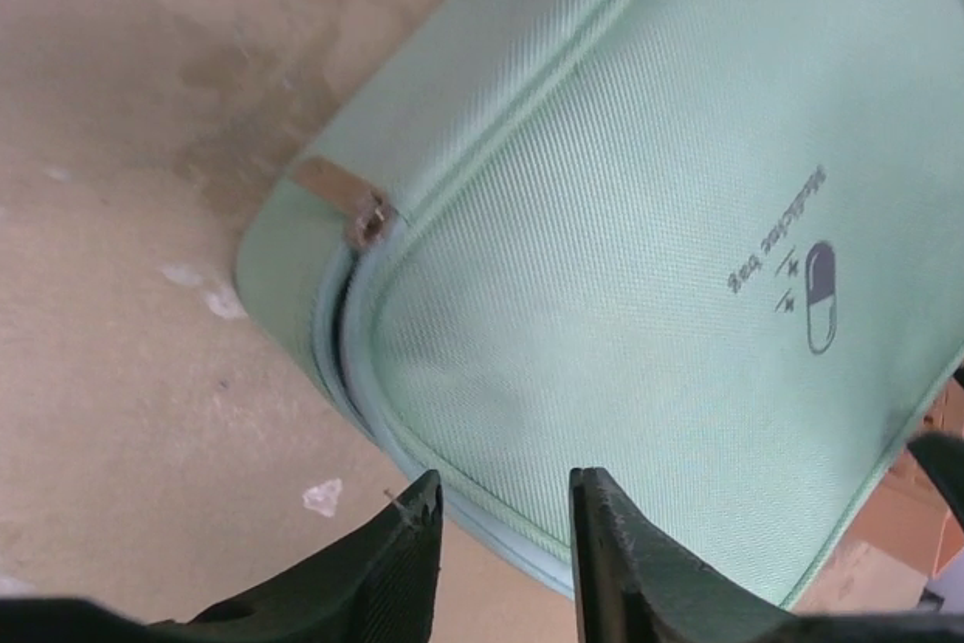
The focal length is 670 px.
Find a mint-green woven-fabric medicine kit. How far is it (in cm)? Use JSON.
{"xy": [642, 257], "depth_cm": 20.0}
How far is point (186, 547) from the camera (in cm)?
24.8
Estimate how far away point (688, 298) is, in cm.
21.1
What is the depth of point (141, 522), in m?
0.24
